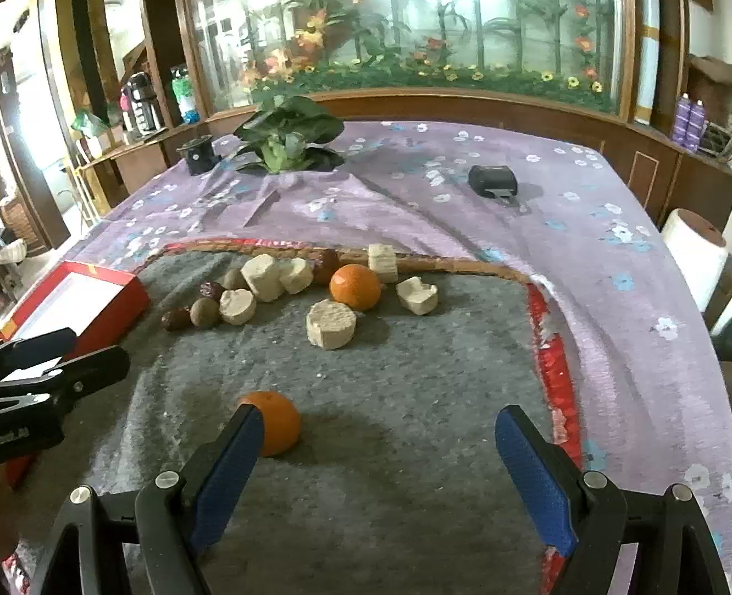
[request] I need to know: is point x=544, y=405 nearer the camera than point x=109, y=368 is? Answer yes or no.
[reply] no
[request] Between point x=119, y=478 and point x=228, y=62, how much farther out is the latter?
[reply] 102.0 cm
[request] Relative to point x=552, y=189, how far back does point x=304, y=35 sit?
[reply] 65.6 cm
